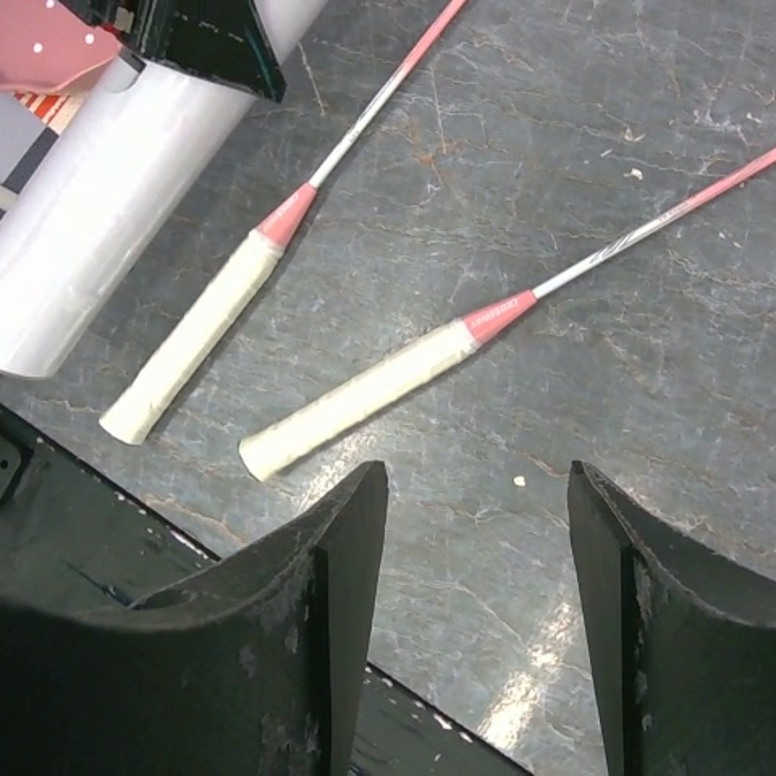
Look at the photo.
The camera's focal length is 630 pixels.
In a 180-degree rotated copy of this photo, is the gripper to the right of the long white tube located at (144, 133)? Format: JSON
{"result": "no"}
If the photo were rotated 90 degrees clockwise, which would be further right: the white racket handle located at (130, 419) or the long white tube? Format: JSON
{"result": "the long white tube"}
